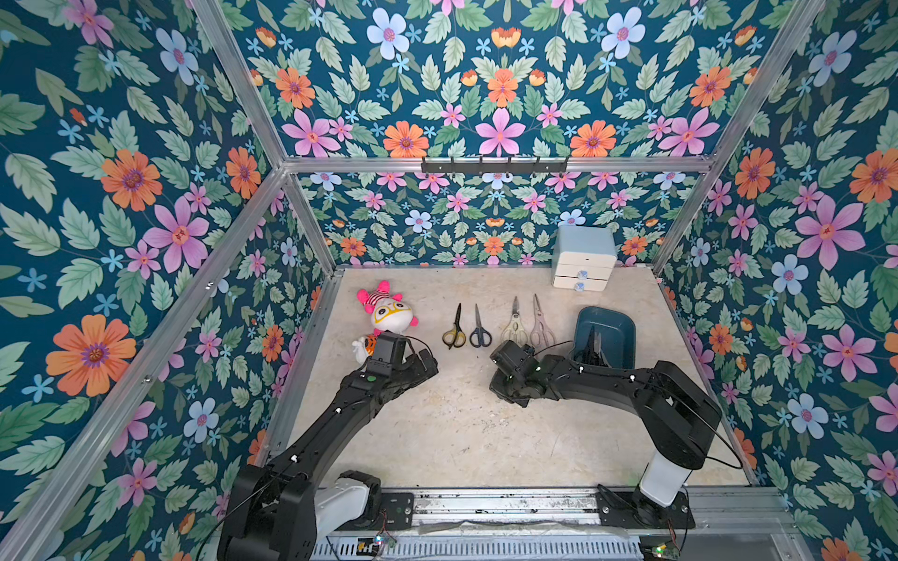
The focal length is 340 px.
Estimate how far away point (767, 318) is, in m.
0.81
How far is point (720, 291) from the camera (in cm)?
95.8
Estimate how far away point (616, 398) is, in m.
0.53
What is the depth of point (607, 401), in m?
0.54
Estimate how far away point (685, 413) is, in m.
0.49
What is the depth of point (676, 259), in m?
1.17
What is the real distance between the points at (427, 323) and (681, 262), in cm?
86.5
